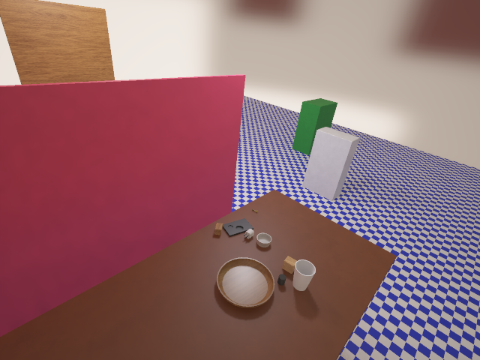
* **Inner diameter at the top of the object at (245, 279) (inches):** 7.8 inches
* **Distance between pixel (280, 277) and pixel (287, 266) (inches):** 2.7 inches
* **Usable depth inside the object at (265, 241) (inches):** 0.8 inches
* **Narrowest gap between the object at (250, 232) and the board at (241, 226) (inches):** 0.5 inches
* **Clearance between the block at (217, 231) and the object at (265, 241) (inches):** 6.1 inches
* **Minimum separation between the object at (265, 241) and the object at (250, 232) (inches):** 0.9 inches
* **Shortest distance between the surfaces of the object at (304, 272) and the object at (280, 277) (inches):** 1.0 inches
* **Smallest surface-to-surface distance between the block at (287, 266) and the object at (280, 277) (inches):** 1.9 inches
